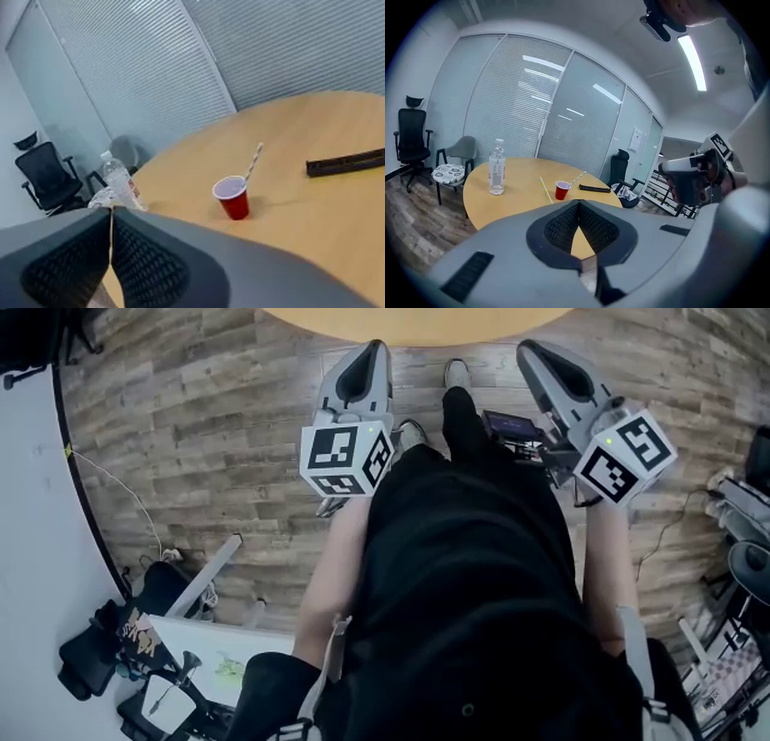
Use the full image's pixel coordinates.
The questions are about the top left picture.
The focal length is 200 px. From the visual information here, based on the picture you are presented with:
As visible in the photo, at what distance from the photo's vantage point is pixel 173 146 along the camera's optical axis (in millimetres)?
1100

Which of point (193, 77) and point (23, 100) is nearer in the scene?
point (193, 77)

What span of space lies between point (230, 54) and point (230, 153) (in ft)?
2.023

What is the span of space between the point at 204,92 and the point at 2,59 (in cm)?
263.9

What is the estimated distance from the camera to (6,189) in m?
1.808

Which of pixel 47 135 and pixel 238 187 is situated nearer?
pixel 238 187

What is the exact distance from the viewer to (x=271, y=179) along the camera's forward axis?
1.845ft

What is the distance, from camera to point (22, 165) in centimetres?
188.5

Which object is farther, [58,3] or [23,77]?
[23,77]

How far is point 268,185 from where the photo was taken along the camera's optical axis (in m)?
0.545

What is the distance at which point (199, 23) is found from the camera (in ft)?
3.356

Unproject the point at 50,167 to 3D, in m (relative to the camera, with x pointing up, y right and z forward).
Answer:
(-0.233, -1.701, 2.127)

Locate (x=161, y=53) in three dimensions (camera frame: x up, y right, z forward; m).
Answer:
(0.629, -0.167, 1.183)

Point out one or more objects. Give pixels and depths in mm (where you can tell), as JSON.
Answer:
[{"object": "cup", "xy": [234, 199], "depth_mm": 450}, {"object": "black bar", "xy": [363, 159]}]

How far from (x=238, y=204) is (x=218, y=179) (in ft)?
0.682

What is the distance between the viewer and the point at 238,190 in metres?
0.479

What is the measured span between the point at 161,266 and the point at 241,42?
1168mm

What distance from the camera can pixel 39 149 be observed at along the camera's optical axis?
6.727 ft
